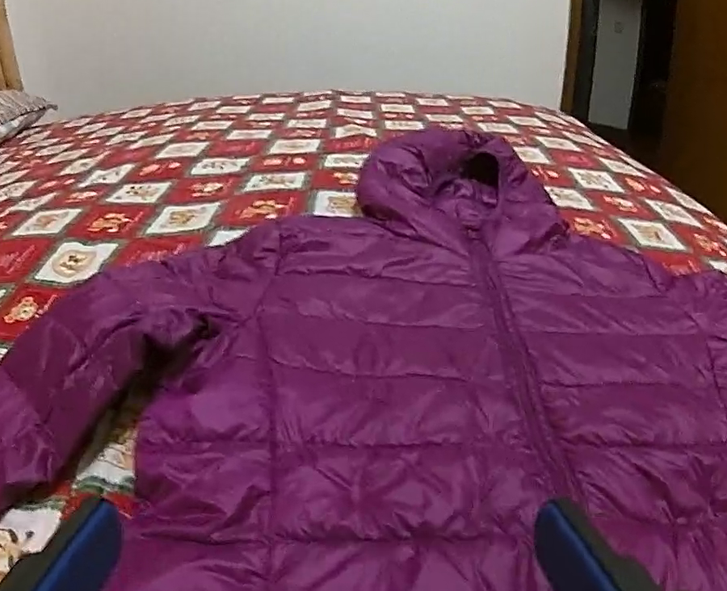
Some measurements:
| camera-to-purple hooded puffer jacket @ <420, 424> distance | 0.272 metres |
| camera-to-spot at <389, 489> distance | 0.232 metres |
| camera-to-spot at <296, 56> distance | 2.000 metres |
| camera-to-spot at <249, 90> distance | 2.056 metres |
| camera-to-spot at <238, 80> distance | 2.025 metres |
| camera-to-spot at <130, 27> distance | 1.815 metres |
| depth reading for the spot at <368, 329> | 0.346 metres |
